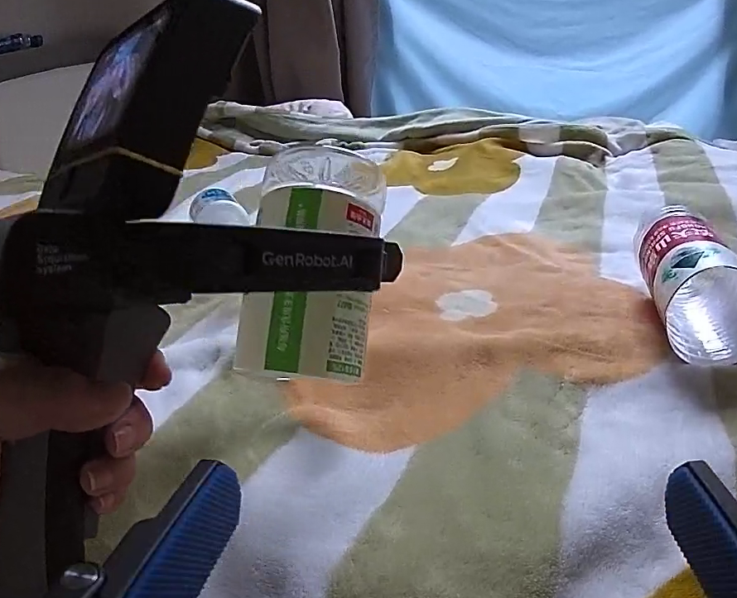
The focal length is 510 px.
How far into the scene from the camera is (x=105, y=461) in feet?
0.507

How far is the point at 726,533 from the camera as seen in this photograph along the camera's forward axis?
0.232 ft

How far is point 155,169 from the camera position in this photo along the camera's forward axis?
0.135m

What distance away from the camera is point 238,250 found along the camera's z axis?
0.470ft

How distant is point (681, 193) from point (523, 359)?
33.5 cm

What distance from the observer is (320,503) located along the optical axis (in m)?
0.190

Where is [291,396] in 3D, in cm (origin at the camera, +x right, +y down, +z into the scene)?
(-4.1, 5.1, 26.4)

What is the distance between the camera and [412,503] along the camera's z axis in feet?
0.591

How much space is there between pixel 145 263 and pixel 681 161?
61.3cm

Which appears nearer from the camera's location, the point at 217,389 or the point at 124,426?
the point at 124,426

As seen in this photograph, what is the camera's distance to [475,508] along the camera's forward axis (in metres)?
0.171

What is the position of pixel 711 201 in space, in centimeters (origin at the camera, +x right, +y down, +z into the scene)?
(33.7, -10.3, 41.6)

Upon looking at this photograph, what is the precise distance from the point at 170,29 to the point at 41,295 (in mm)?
84

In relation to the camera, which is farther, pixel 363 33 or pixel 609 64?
pixel 363 33

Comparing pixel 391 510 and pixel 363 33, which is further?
pixel 363 33

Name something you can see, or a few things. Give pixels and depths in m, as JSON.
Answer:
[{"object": "cup", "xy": [307, 338], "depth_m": 0.208}]

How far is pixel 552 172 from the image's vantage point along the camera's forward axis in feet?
1.907

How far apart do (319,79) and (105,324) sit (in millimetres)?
1180
